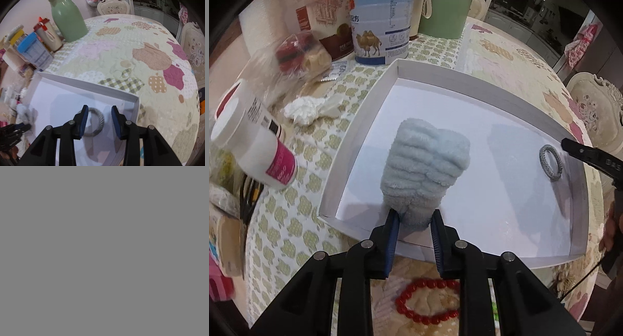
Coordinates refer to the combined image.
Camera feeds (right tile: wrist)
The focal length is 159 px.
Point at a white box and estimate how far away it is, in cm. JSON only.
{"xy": [354, 145], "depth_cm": 14.1}
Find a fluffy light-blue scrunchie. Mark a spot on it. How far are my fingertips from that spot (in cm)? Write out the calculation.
Where the fingertips would meet: at (415, 214), depth ≈ 13.1 cm
Fluffy light-blue scrunchie: at (425, 170), depth ≈ 8.9 cm
Ahead = object depth − fingertip depth = 8.9 − 13.1 = -4.2 cm
Right of the fingertips ≈ 0.5 cm
Down from the fingertips ≈ -3.6 cm
Distance = √(ahead² + right² + down²) = √((-4.2)² + 0.5² + (-3.6)²) = 5.6 cm
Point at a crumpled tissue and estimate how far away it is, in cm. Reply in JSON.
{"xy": [303, 110], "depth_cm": 13.8}
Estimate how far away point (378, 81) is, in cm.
14.9
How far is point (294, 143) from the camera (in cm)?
14.9
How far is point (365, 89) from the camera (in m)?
0.19
